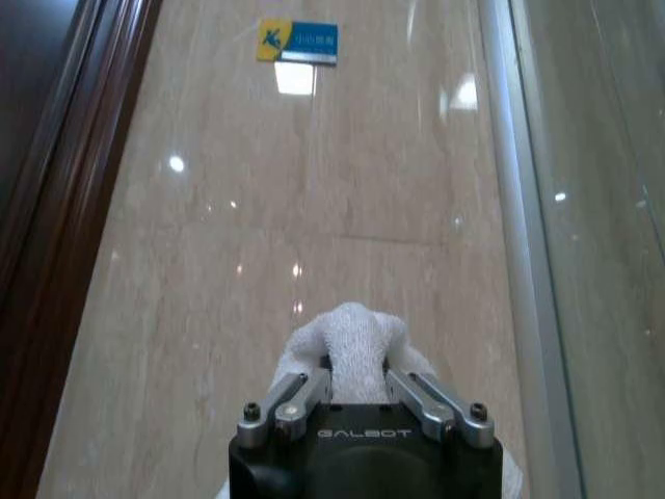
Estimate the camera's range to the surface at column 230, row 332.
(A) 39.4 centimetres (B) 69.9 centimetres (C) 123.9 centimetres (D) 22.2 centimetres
A
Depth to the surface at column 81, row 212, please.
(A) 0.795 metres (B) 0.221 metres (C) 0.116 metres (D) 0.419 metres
D
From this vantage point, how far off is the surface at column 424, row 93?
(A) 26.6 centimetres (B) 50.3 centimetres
B
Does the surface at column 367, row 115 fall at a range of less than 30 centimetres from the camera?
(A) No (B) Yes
A
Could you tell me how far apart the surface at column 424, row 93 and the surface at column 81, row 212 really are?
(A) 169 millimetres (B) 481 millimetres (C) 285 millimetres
B
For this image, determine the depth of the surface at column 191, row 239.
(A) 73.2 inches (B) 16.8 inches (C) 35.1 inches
B
